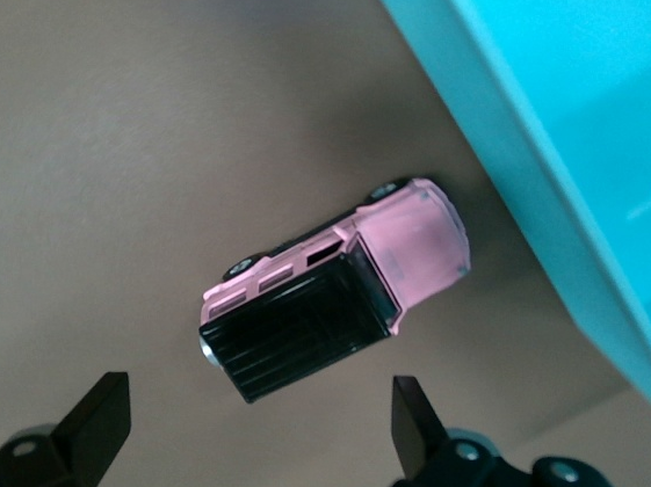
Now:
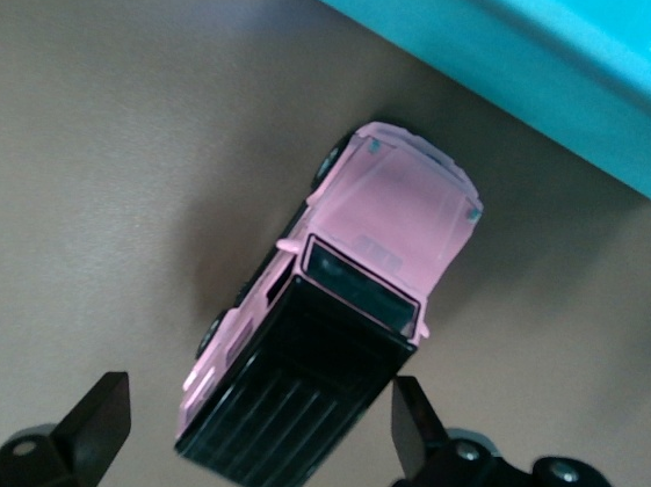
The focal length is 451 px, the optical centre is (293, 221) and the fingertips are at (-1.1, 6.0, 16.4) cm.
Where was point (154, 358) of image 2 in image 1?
[175, 269]
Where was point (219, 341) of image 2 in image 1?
[253, 274]
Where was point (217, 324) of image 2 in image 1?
[250, 262]
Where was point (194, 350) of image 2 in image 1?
[219, 274]
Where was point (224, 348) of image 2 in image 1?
[258, 279]
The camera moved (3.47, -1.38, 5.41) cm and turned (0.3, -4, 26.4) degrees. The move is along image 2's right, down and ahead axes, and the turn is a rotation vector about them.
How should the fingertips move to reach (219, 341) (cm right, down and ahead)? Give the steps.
In image 1: (253, 274)
Lens distortion: small
Without the rotation = (253, 274) rotated by (-0.3, 4, -26.4) degrees = (312, 281)
Disparity in x = 312 - 219 = 93 px
Pixels from centre = 312 - 293 = 19 px
Depth = (focal length · move right - pixels from centre · move ahead) / disparity = (451 · 3.47 - 19 · 5.41) / 93 = (1564.97 - 102.79) / 93 = 1462.18 / 93 = 15.7 cm
Right of the camera = (x - centre x) · depth / focal length = (219 - 293) · 15.7 / 451 = -2.6 cm
Down from the camera = (y - centre y) · depth / focal length = (341 - 221) · 15.7 / 451 = 4.2 cm
From the fingertips = (right, down, depth) - fingertips = (-2.6, 4.2, 15.7) - (-1.1, 6.0, 16.4) = (-1.5, -1.8, -0.7) cm
Is that point where the fingertips would close? no
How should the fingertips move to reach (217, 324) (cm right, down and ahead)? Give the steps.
In image 1: (250, 262)
Lens distortion: small
Without the rotation = (250, 262) rotated by (-0.3, 4, -26.4) degrees = (304, 272)
Disparity in x = 304 - 217 = 87 px
Pixels from centre = 304 - 293 = 11 px
Depth = (focal length · move right - pixels from centre · move ahead) / disparity = (451 · 3.47 - 11 · 5.41) / 87 = (1564.97 - 59.51) / 87 = 1505.46 / 87 = 17.3 cm
Right of the camera = (x - centre x) · depth / focal length = (217 - 293) · 17.3 / 451 = -2.9 cm
Down from the camera = (y - centre y) · depth / focal length = (324 - 221) · 17.3 / 451 = 4.0 cm
From the fingertips = (right, down, depth) - fingertips = (-2.9, 4.0, 17.3) - (-1.1, 6.0, 16.4) = (-1.8, -2.0, 0.9) cm
Is that point where the fingertips would close? no
